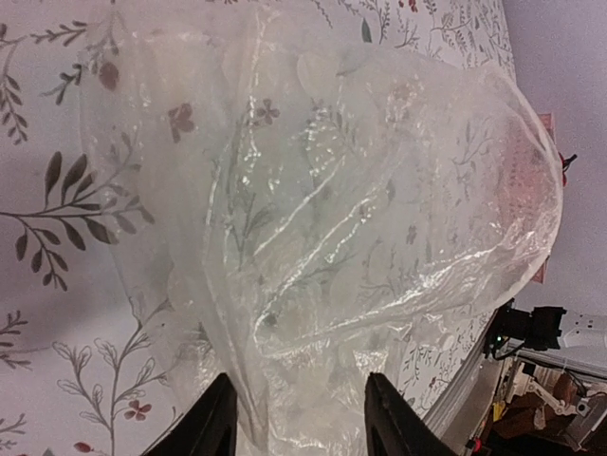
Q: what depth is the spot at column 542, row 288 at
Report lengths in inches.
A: 27.0 in
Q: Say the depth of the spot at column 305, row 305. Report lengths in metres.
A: 0.175 m
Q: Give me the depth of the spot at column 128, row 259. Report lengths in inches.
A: 4.3 in
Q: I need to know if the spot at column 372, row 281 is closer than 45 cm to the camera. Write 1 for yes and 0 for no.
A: 1
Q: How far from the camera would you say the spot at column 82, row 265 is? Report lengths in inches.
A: 3.8 in
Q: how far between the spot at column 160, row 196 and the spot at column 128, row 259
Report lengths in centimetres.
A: 2.7 cm
